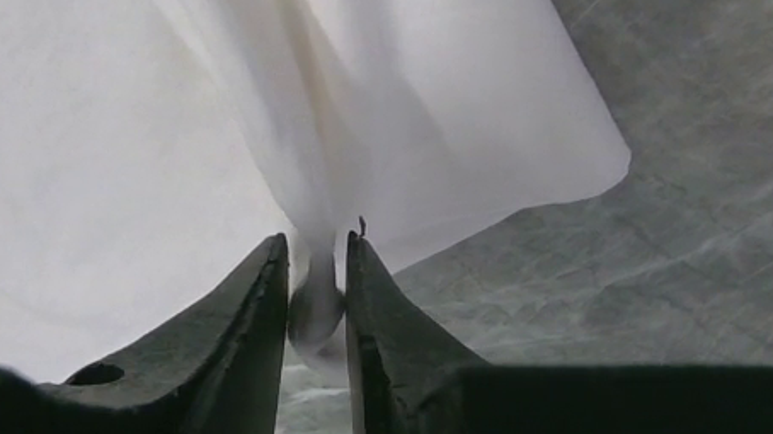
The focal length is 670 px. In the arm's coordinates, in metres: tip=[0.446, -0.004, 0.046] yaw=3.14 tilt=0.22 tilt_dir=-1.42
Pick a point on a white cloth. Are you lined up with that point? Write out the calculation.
White cloth: pixel (130, 17)
Spot straight below the gripper: (318, 209)
Error right in the picture ~ -0.041 m
Error up in the picture ~ 0.042 m
Picture right, in the arm's axes = (cos(yaw), sin(yaw)) = (cos(3.14), sin(3.14)) = (-1.000, 0.002)
Picture up, in the arm's axes = (-sin(yaw), cos(yaw)) = (-0.002, -1.000)
Move = error right * picture right + error up * picture up = -0.041 * (-1.000, 0.002) + 0.042 * (-0.002, -1.000) = (0.041, -0.042) m
New position = tip + move = (0.446, -0.004) + (0.041, -0.042) = (0.487, -0.046) m
Length of the move = sqrt(0.041**2 + (-0.042)**2) = 0.059 m
Lined up (within 0.02 m)? 0.059 >= 0.02, so no
